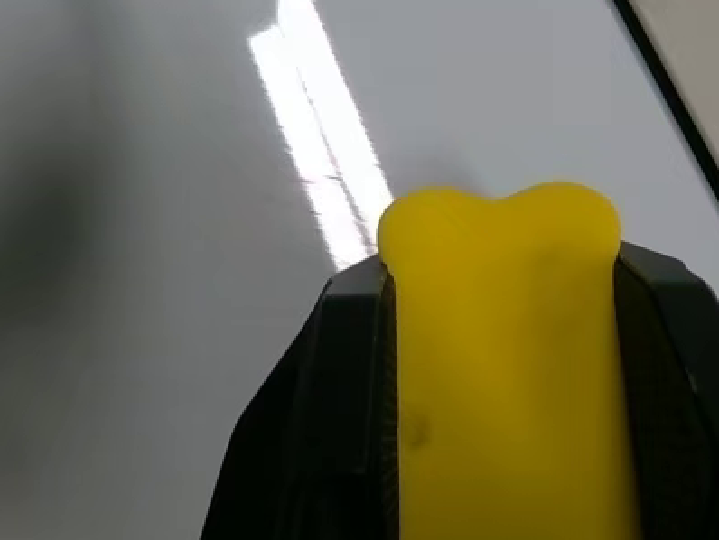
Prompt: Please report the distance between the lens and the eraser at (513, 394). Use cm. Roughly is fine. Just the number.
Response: 8

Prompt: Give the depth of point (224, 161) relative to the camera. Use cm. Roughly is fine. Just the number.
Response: 12

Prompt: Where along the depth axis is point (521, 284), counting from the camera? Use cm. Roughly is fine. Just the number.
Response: 9

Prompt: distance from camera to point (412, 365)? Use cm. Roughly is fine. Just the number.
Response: 9

